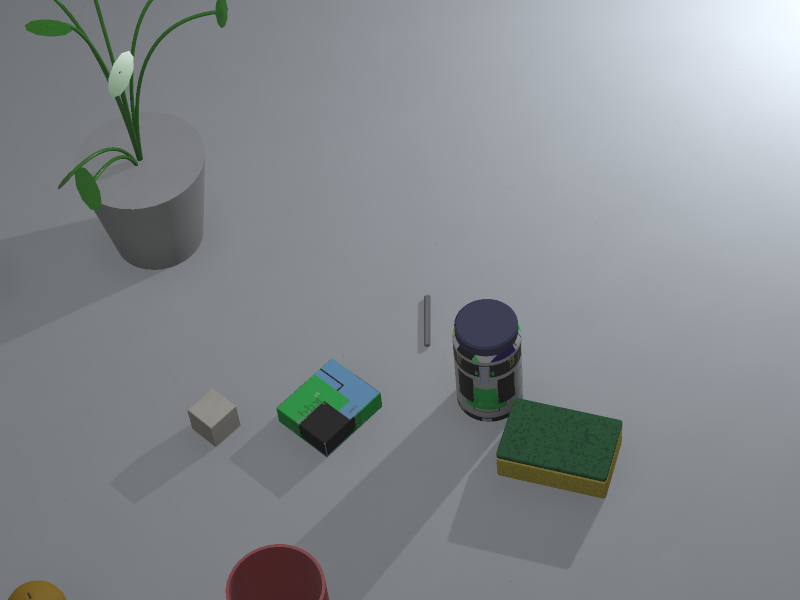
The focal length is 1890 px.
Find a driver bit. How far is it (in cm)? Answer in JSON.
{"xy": [427, 320], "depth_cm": 201.9}
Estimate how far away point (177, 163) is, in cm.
201.9
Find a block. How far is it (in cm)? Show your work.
Location: (213, 417)
Endpoints: (197, 401), (230, 433)
Span in the image = √((230 - 197)² + (433 - 401)²) = 46 px
Actual span ≈ 4.8 cm
Depth = focal length × actual span / span in the image = 1890 × 4.8 / 46 = 197.2 cm
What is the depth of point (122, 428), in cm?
196.6
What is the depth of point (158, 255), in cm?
206.9
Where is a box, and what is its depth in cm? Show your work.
Location: (329, 407)
Endpoints: (298, 435), (360, 378)
Span in the image = √((360 - 298)² + (435 - 378)²) = 84 px
Actual span ≈ 8.9 cm
Depth = focal length × actual span / span in the image = 1890 × 8.9 / 84 = 200.2 cm
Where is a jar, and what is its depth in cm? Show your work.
Location: (487, 359)
Endpoints: (454, 363), (521, 357)
Span in the image = √((521 - 454)² + (363 - 357)²) = 67 px
Actual span ≈ 6.7 cm
Depth = focal length × actual span / span in the image = 1890 × 6.7 / 67 = 189.0 cm
